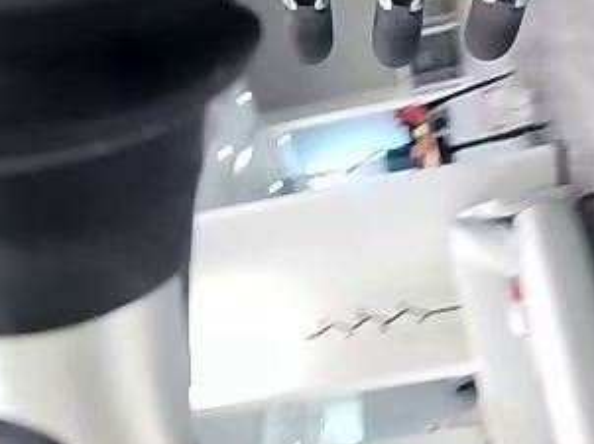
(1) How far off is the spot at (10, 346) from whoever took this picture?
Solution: 0.086 meters
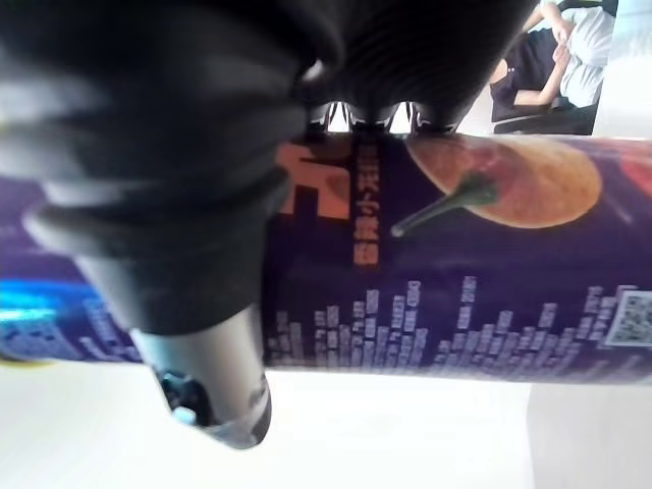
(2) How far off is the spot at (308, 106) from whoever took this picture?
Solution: 0.079 meters
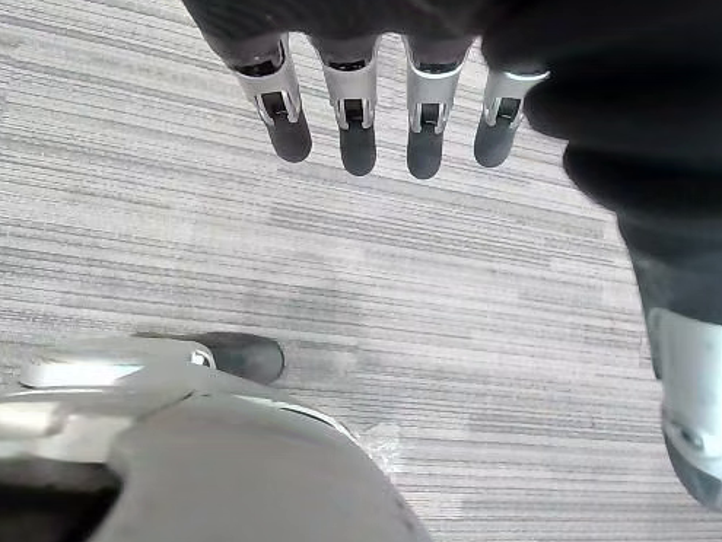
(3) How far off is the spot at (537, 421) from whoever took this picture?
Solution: 0.624 meters
